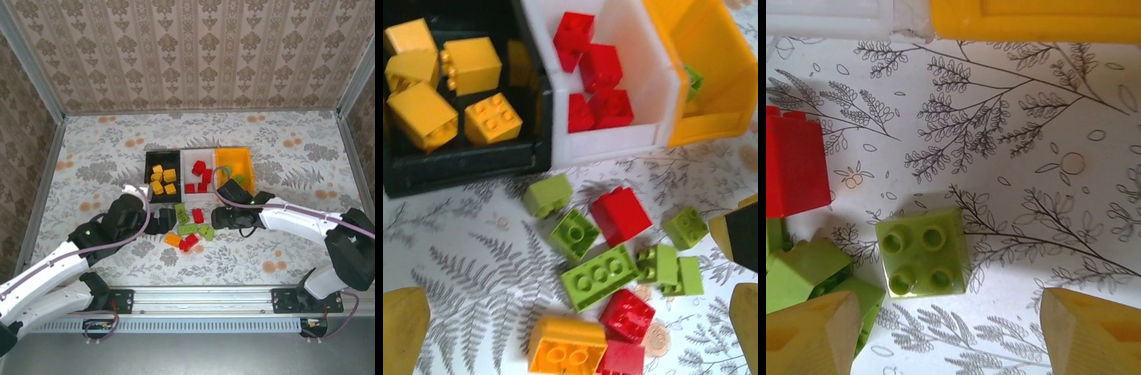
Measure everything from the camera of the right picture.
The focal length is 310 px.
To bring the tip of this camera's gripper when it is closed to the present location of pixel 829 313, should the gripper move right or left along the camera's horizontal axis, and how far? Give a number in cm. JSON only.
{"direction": "left", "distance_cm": 3.0}

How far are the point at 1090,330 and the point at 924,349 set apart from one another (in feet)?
0.324

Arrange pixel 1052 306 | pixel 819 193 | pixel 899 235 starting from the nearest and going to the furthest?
pixel 1052 306, pixel 899 235, pixel 819 193

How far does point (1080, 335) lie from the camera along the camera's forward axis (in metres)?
0.069

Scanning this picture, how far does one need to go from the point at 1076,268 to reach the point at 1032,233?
0.023 metres

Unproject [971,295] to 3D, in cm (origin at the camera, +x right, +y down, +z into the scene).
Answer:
(0.8, 4.8, 13.5)

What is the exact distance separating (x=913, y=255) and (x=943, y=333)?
0.156 feet

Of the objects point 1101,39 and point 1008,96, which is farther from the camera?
point 1008,96

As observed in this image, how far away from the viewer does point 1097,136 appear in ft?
0.391

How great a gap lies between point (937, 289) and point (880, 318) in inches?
1.88

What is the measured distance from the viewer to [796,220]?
0.147 metres

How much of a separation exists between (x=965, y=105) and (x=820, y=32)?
0.060 m

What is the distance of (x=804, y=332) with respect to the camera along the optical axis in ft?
0.217

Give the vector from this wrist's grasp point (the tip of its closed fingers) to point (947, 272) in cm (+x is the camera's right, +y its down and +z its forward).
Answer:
(-0.1, -0.4, 2.0)

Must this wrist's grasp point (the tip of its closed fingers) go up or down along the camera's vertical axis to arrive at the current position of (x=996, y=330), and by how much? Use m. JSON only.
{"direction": "down", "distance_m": 0.028}

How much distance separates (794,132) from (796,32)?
1.47 inches

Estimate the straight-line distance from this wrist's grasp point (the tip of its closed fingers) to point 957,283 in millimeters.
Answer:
22

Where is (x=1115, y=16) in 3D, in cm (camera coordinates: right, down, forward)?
(4.4, -4.6, 8.3)

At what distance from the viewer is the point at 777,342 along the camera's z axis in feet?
0.229

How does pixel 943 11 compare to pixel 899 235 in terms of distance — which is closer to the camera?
pixel 943 11

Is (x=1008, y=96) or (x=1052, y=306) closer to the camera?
(x=1052, y=306)

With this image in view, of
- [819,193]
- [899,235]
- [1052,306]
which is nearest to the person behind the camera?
[1052,306]

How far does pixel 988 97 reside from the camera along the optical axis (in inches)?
4.93

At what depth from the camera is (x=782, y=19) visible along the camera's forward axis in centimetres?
10.4

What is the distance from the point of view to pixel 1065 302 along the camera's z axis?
79 mm

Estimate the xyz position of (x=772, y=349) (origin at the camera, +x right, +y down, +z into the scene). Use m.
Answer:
(-0.042, 0.037, 0.068)

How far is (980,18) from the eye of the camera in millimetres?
88
